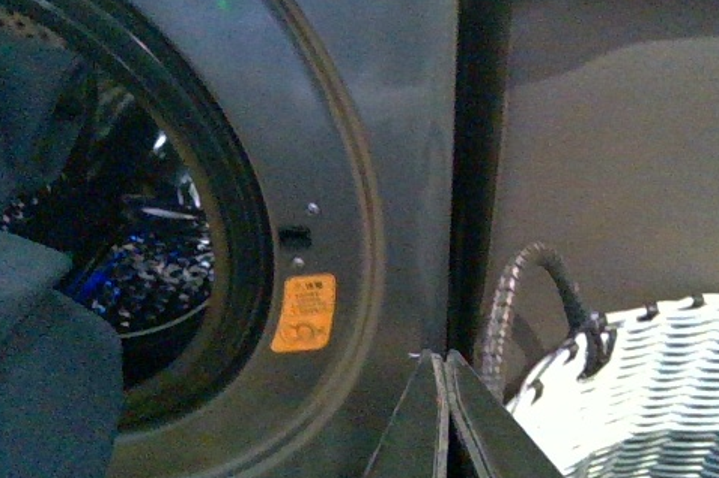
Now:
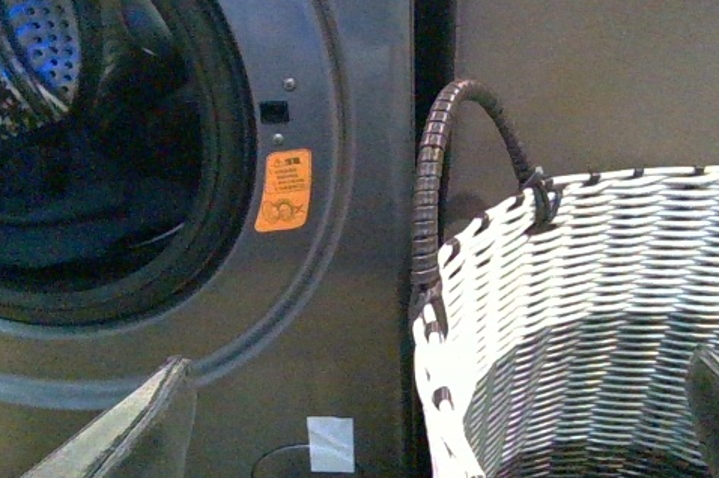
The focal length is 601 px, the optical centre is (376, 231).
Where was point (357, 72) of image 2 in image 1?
[389, 200]
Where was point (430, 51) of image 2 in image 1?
[471, 170]
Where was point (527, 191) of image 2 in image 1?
[580, 338]
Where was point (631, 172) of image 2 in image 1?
[690, 301]
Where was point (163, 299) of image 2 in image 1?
[169, 411]
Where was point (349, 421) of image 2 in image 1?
out of view
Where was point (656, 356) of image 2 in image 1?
[700, 471]
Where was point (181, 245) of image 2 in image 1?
[189, 360]
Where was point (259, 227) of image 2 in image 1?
[276, 348]
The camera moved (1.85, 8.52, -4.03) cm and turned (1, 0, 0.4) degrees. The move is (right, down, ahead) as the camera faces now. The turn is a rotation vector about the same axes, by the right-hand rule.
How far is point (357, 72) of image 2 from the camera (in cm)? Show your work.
Match in image 1: (389, 200)
Lens distortion: small
Without the rotation = (389, 200) rotated by (-1, 0, -0.4) degrees = (389, 210)
Shift in y = 210 − 72 = 138 px
Pixels from centre = 210 − 231 = -21 px
Depth = (focal length × move down − pixels from centre × move ahead) / shift = (601 × 8.52 − (-21) × (-4.03)) / 138 = (5120.52 − 84.63) / 138 = 5035.89 / 138 = 36.5 cm
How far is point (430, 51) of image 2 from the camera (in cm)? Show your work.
Match in image 1: (471, 170)
Lens distortion: small
Without the rotation = (471, 170) rotated by (-1, 0, -0.4) degrees = (470, 180)
Shift in y = 180 − 51 = 129 px
Pixels from centre = 180 − 231 = -51 px
Depth = (focal length × move down − pixels from centre × move ahead) / shift = (601 × 8.52 − (-51) × (-4.03)) / 129 = (5120.52 − 205.53) / 129 = 4914.99 / 129 = 38.1 cm
